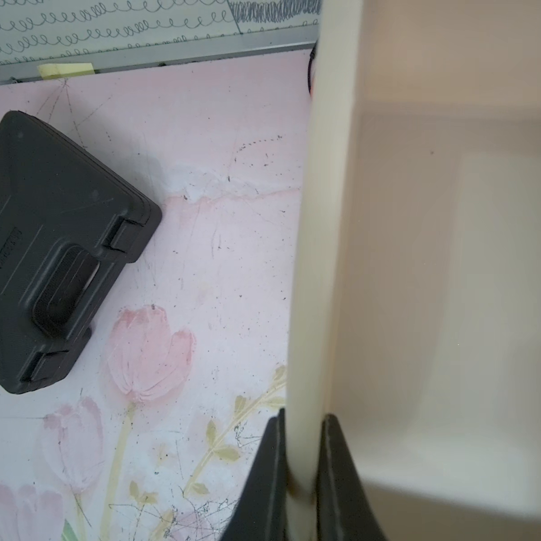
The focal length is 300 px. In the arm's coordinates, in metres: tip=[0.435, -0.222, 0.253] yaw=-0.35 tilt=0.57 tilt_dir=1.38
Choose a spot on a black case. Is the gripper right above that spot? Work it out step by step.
Black case: pixel (46, 226)
Going straight down, the gripper lands at: (301, 435)
Gap right in the picture ≈ -0.280 m
Gap up in the picture ≈ 0.106 m
Picture right, in the arm's axes = (cos(yaw), sin(yaw)) = (cos(-0.35), sin(-0.35)) = (0.939, -0.343)
Picture up, in the arm's axes = (-sin(yaw), cos(yaw)) = (0.343, 0.939)
Move = gap right × picture right + gap up × picture up = -0.280 × (0.939, -0.343) + 0.106 × (0.343, 0.939) = (-0.227, 0.196) m
New position = tip + move = (0.435, -0.222) + (-0.227, 0.196) = (0.208, -0.026) m
Distance to move = √((-0.227)² + 0.196²) = 0.300 m
Lined up (within 0.02 m)? 0.300 ≥ 0.02, so no
